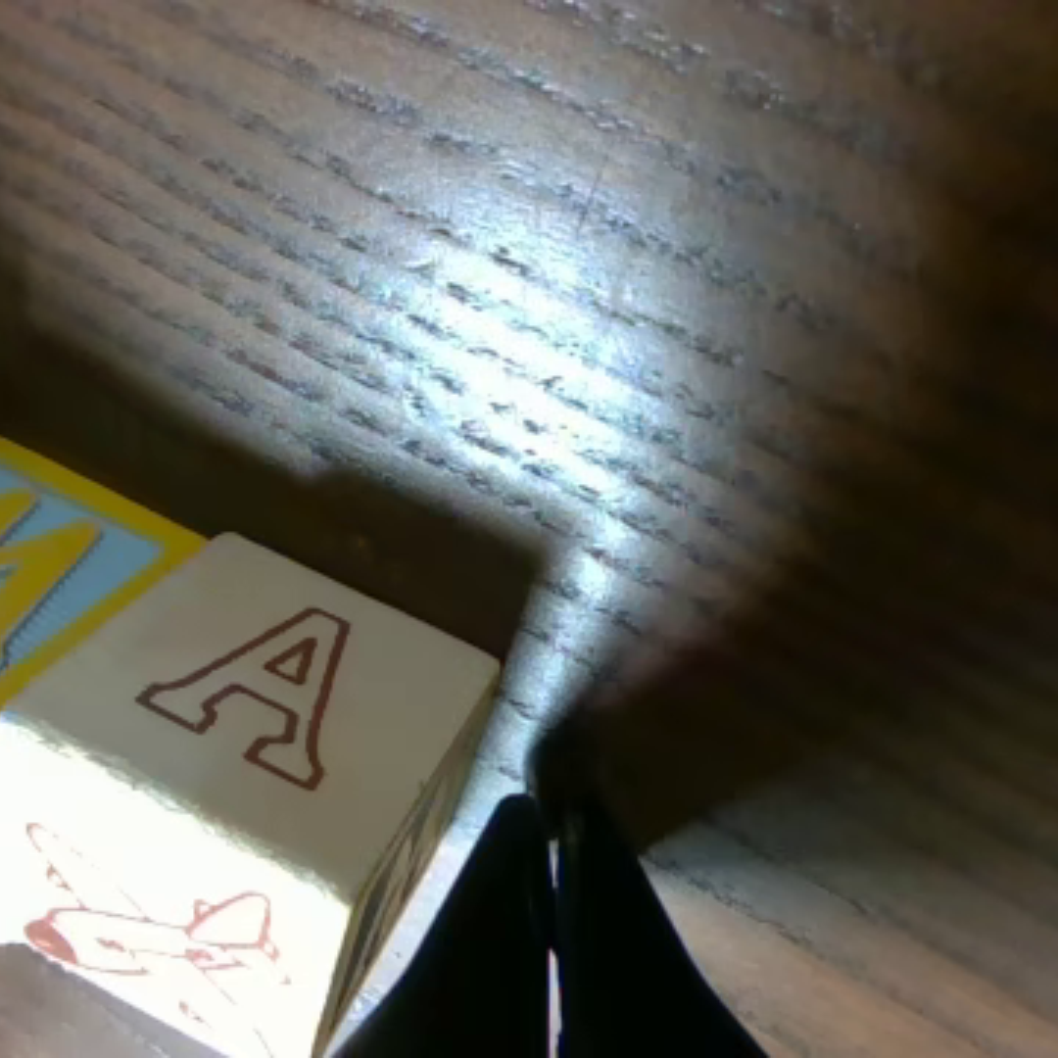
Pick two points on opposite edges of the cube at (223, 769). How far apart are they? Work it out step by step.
True span ≈ 4.0 cm
Opposite edges: (107, 990), (325, 576)
Span in pixels = √((325 - 107)² + (990 - 576)²) = 468 px
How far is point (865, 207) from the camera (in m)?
0.06
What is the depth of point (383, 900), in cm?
7.7
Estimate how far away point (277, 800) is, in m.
0.07
